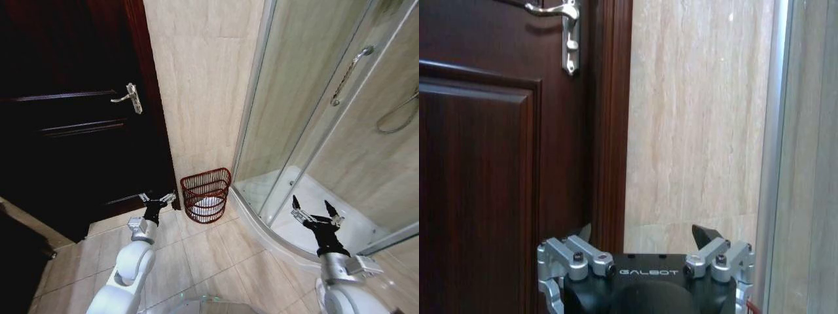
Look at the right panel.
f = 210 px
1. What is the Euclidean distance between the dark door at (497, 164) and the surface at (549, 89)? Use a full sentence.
The estimated distance from the surface at (549, 89) to the dark door at (497, 164) is 18.3 cm.
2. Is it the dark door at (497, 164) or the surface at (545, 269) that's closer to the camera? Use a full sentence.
Of the dark door at (497, 164) and the surface at (545, 269), the lower depth value goes to the surface at (545, 269).
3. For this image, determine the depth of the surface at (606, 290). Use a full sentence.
The range from the camera to the surface at (606, 290) is 12.1 cm.
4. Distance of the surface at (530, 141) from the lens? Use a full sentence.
Judging by eye, the surface at (530, 141) is 52.8 cm from the camera.
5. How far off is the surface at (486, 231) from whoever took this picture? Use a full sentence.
The range from the camera to the surface at (486, 231) is 51.1 cm.
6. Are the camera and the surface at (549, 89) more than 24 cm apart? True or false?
True.
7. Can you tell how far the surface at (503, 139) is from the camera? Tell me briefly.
The surface at (503, 139) sits 50.7 cm from the camera.
